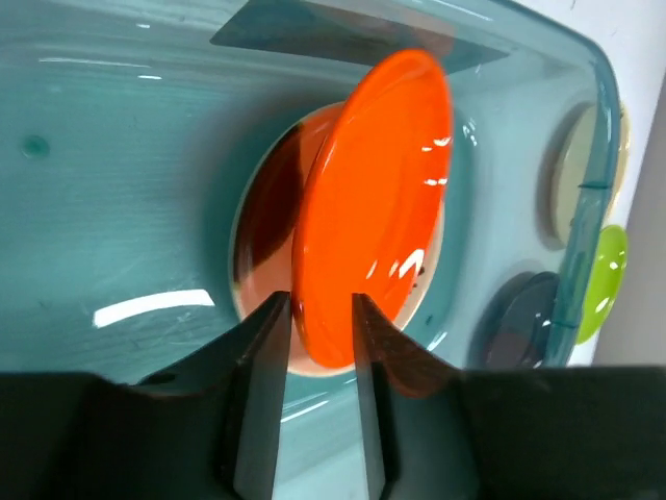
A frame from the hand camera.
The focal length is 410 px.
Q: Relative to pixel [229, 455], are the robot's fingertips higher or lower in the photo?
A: In the photo, the robot's fingertips appear higher than pixel [229, 455].
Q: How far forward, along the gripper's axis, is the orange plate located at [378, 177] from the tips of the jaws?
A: About 6.5 cm, forward only.
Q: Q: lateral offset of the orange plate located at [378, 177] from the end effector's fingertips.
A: Maybe 2.6 cm to the right.
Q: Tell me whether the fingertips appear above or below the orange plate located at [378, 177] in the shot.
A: In the shot, the fingertips are below the orange plate located at [378, 177].
